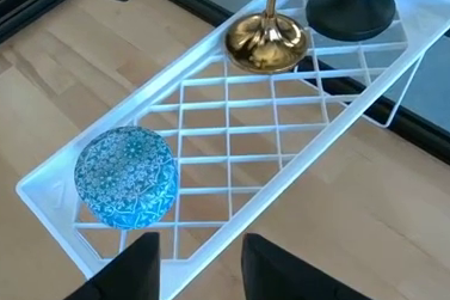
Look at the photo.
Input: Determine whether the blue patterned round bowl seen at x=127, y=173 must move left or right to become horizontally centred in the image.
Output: right
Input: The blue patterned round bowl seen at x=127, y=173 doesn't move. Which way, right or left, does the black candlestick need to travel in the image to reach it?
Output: left
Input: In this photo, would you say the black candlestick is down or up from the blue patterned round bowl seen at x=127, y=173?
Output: up
